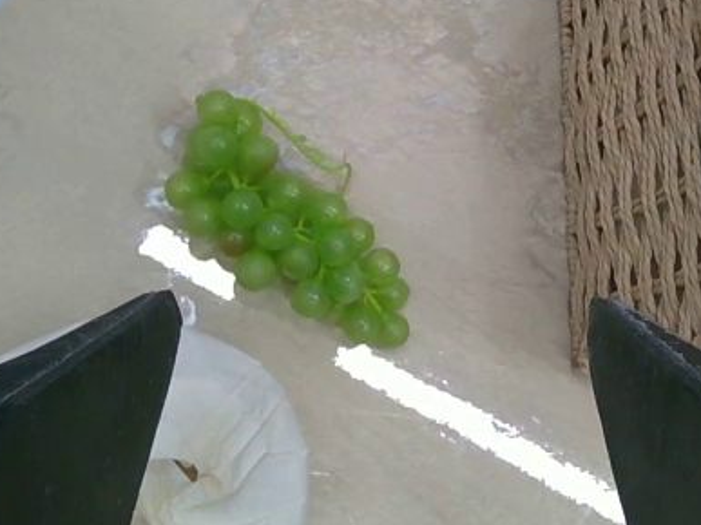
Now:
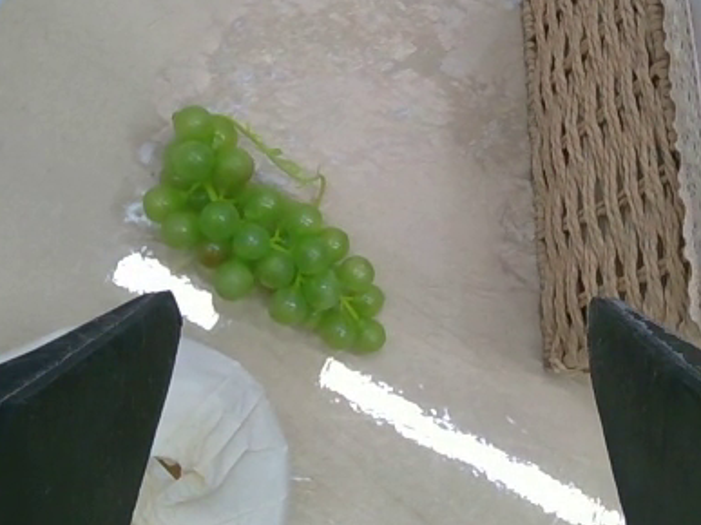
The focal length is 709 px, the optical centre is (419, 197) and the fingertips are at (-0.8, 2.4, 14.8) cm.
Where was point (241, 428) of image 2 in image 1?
[260, 430]
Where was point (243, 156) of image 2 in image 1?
[267, 143]
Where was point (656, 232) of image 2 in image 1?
[697, 234]
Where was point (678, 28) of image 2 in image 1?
out of view
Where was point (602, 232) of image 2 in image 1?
[638, 231]
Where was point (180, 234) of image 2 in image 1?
[201, 221]
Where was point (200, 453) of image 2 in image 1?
[217, 456]
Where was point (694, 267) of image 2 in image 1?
out of view
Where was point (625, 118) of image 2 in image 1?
[667, 112]
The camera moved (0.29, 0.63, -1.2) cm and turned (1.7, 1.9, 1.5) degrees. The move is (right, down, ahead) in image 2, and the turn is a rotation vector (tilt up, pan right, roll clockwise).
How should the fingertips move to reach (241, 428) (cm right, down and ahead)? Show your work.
Match in image 1: (260, 430)
Lens distortion: small
With the camera's turn undone = (260, 430) rotated by (-1.7, -1.9, -1.5) degrees = (240, 460)
Disparity in y = 460 - 428 = 32 px
Pixels from centre = 460 - 197 = 263 px
Depth = (focal length × move down - pixels from centre × move ahead) / disparity = (709 × 0.63 - 263 × (-1.2)) / 32 = (446.67 - (-315.6)) / 32 = 762.27 / 32 = 23.8 cm
Right of the camera = (x - centre x) × depth / focal length = (241 - 419) × 23.8 / 709 = -6.0 cm
Down from the camera = (y - centre y) × depth / focal length = (428 - 197) × 23.8 / 709 = 7.8 cm
From the fingertips = (right, down, depth) - fingertips = (-6.0, 7.8, 23.8) - (-0.8, 2.4, 14.8) = (-5.2, 5.4, 9.0) cm
Between the fingers? no
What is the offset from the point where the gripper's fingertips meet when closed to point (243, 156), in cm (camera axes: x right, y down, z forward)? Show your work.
Match in image 1: (267, 143)
Lens distortion: small
With the camera's turn undone = (267, 143) rotated by (-1.7, -1.9, -1.5) degrees = (241, 168)
Disparity in y = 168 - 156 = 12 px
Pixels from centre = 168 - 197 = -29 px
Depth = (focal length × move down - pixels from centre × move ahead) / disparity = (709 × 0.63 - (-29) × (-1.2)) / 12 = (446.67 - 34.8) / 12 = 411.87 / 12 = 34.3 cm
Right of the camera = (x - centre x) × depth / focal length = (243 - 419) × 34.3 / 709 = -8.5 cm
Down from the camera = (y - centre y) × depth / focal length = (156 - 197) × 34.3 / 709 = -2.0 cm
From the fingertips = (right, down, depth) - fingertips = (-8.5, -2.0, 34.3) - (-0.8, 2.4, 14.8) = (-7.7, -4.4, 19.5) cm
Between the fingers? no
